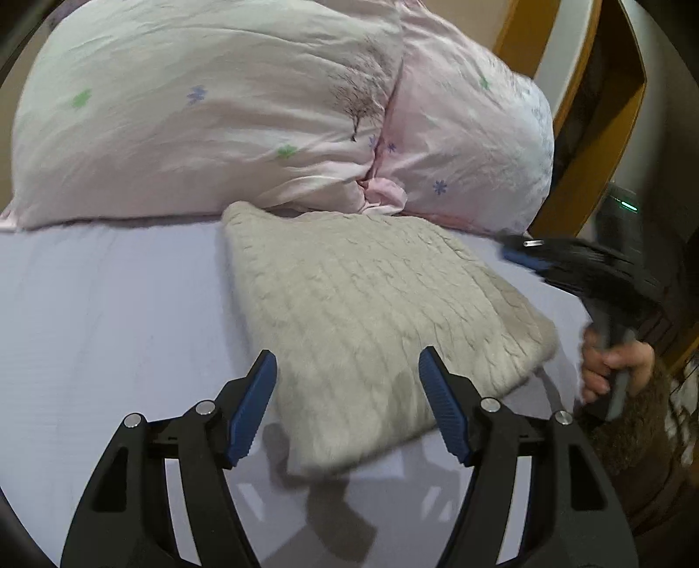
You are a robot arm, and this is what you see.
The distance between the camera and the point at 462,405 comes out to 7.6 cm.
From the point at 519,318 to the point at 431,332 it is 10.9 cm.
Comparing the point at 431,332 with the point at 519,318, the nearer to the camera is the point at 431,332.
